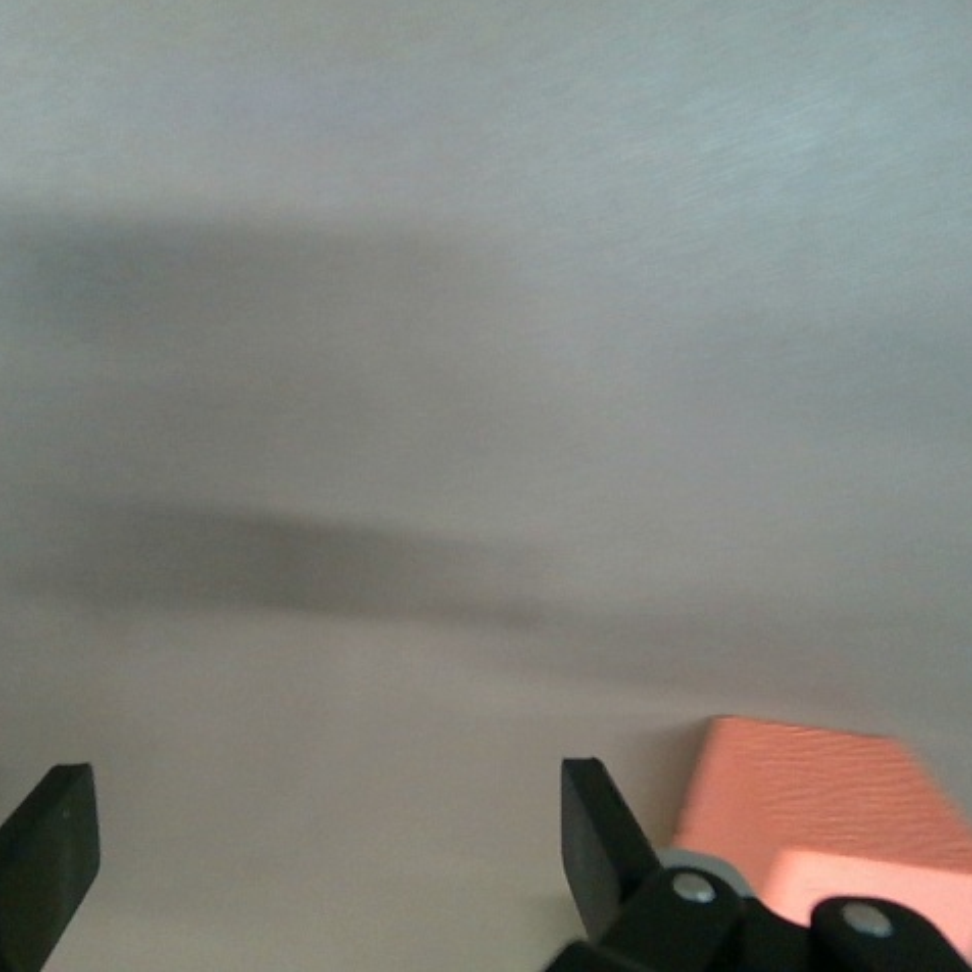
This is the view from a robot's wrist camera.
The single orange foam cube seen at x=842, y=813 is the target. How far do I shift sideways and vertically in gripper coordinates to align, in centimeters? right: 14.6, down: 4.4
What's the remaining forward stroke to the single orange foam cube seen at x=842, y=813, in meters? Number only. 0.059
